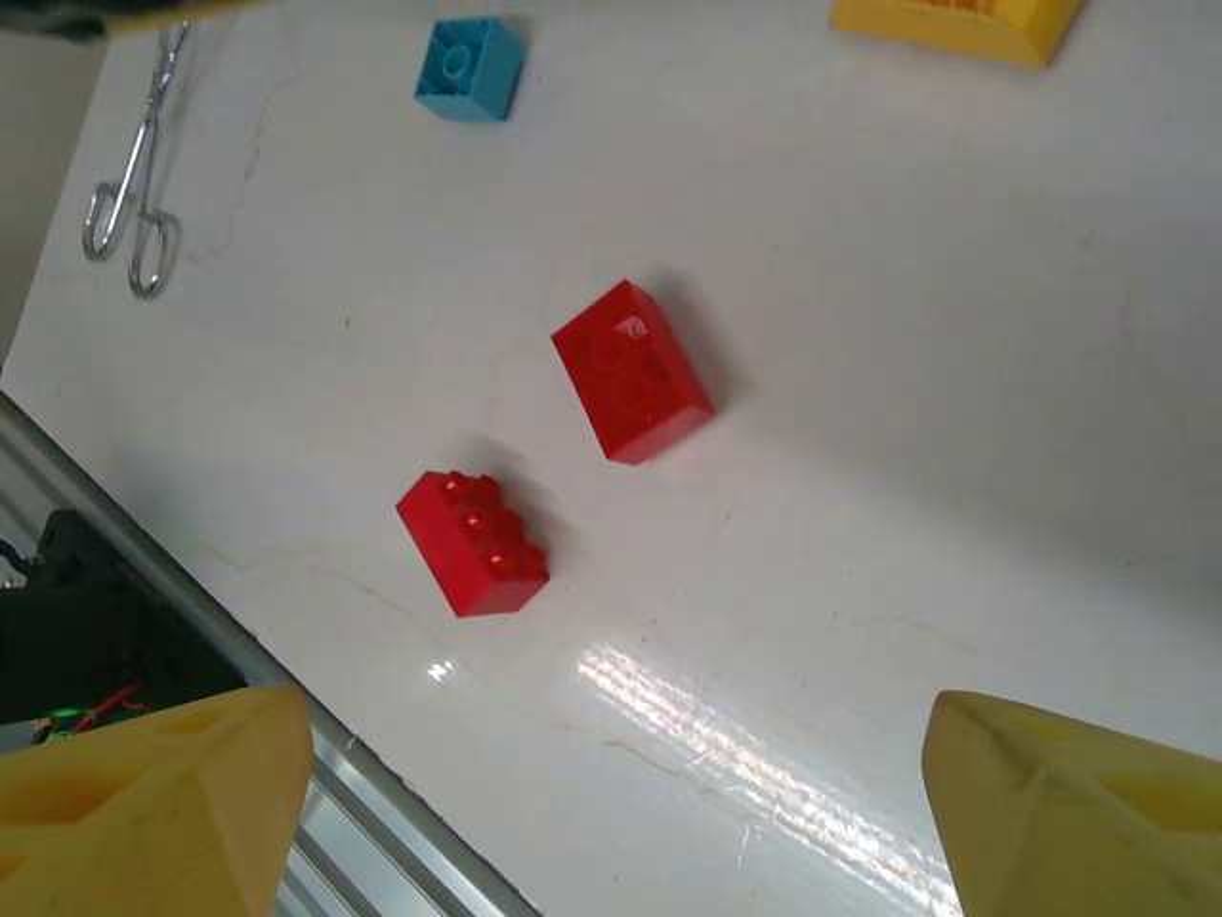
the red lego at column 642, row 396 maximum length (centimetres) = 5.1
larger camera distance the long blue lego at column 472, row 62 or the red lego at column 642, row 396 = long blue lego
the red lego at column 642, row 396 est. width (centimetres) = 3.5
